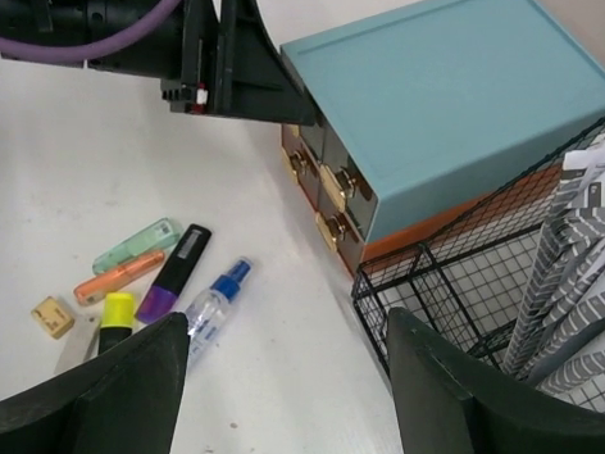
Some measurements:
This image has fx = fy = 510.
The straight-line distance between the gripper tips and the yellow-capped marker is 33.3 cm.
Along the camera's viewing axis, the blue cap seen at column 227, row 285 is 44.4 cm out.
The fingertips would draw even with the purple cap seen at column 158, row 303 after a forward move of 17.3 cm.
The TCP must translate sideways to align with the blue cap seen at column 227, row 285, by 6.2 cm to the left.
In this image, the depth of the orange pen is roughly 45.0 cm.
